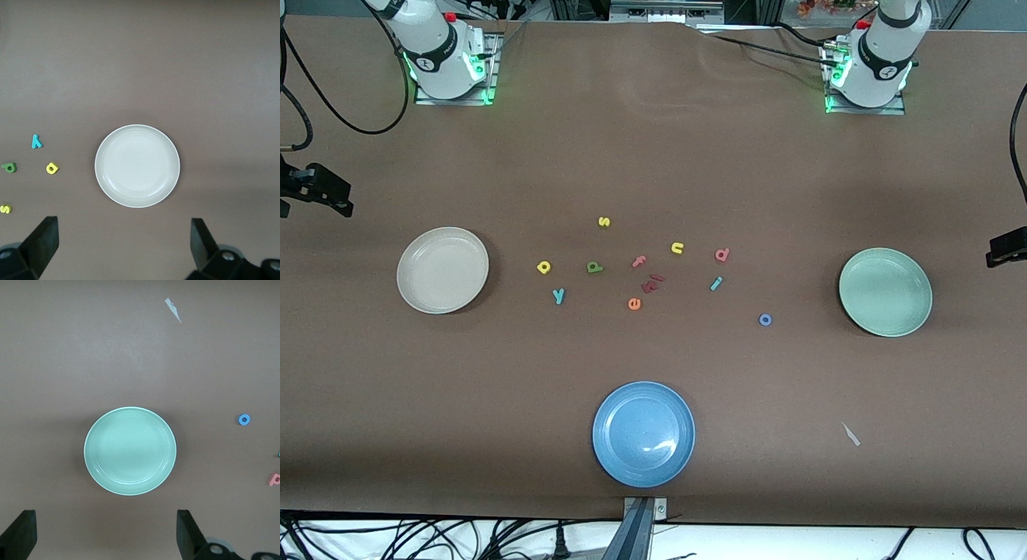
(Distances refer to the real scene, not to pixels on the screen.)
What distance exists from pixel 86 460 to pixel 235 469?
13.47 inches

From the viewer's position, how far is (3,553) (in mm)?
106

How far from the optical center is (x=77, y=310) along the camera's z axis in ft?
1.564

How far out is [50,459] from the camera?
52.1cm

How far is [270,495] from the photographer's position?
0.588 metres

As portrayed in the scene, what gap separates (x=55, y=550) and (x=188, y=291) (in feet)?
2.159

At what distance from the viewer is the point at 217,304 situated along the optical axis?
0.503 m

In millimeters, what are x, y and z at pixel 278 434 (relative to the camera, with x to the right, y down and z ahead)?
(316, 33, 564)

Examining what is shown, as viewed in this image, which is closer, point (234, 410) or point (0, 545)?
point (0, 545)

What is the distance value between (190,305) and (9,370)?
400 mm

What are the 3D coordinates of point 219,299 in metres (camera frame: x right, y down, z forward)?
(0.162, -0.247, 0.502)

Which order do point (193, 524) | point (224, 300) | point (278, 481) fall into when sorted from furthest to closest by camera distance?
point (278, 481)
point (224, 300)
point (193, 524)

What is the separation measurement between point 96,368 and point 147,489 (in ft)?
0.934

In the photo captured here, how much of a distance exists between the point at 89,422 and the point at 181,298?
0.320 meters

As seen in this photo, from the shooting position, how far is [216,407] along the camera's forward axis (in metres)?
0.539

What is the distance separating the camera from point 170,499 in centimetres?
56.5

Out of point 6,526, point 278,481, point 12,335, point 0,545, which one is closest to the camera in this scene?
point 0,545

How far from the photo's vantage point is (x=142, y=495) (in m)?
0.556

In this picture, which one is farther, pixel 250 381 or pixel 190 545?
pixel 250 381

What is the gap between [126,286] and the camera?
48.0cm

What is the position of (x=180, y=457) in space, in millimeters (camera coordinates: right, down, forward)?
(92, 85, 550)

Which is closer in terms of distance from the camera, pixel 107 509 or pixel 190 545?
pixel 190 545

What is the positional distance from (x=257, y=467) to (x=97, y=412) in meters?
0.392
